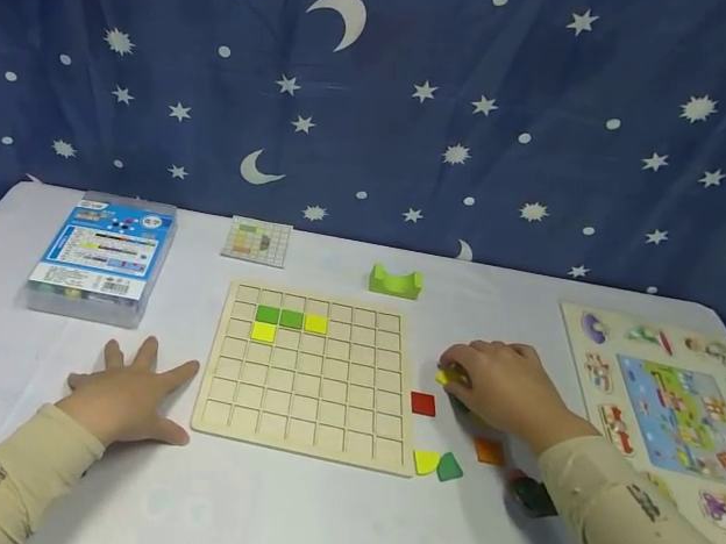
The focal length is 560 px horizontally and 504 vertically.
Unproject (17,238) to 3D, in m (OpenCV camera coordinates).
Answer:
(-0.452, -0.045, 0.659)

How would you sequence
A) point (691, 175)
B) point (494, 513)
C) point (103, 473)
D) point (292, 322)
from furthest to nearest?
point (691, 175) > point (292, 322) > point (494, 513) > point (103, 473)

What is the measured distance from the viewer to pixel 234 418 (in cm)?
57.0

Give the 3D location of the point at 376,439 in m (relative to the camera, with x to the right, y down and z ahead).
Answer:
(0.010, 0.186, 0.602)

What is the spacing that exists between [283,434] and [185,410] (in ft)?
0.334

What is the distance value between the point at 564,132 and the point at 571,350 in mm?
291

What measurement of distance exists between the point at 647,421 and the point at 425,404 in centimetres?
25.0

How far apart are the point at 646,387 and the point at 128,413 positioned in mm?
602

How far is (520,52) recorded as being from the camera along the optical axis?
61.0 centimetres

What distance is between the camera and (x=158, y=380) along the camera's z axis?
497mm

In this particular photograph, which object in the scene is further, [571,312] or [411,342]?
[571,312]

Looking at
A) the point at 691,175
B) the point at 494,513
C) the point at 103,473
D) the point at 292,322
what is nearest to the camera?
the point at 103,473

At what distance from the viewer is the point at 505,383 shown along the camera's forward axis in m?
0.575

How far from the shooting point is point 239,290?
0.687 meters

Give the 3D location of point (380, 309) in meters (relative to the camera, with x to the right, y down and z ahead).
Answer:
(0.019, 0.051, 0.728)

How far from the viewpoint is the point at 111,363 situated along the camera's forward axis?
0.535 m

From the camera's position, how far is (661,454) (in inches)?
27.29

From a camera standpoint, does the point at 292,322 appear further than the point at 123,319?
Yes

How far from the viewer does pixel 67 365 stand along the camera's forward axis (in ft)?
1.805

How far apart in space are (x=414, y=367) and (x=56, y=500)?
41.1cm

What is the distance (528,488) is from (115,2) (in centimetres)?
64.7

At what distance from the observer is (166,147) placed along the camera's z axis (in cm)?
66.9
